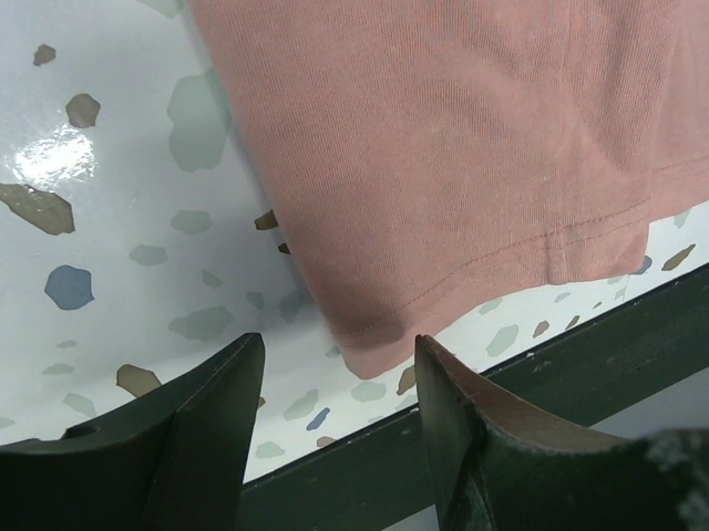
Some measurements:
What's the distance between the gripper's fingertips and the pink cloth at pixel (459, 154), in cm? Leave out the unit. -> 7.4
